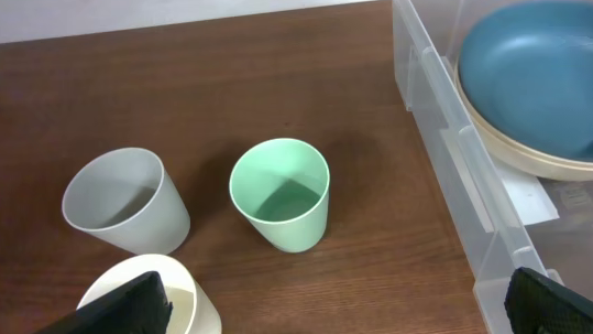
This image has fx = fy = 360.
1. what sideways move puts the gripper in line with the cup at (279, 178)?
Left by 2.2 in
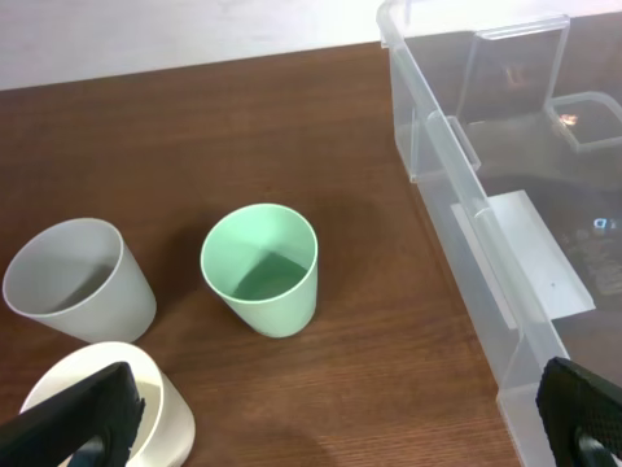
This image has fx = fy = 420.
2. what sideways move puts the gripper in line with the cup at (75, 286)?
Left by 8.2 in
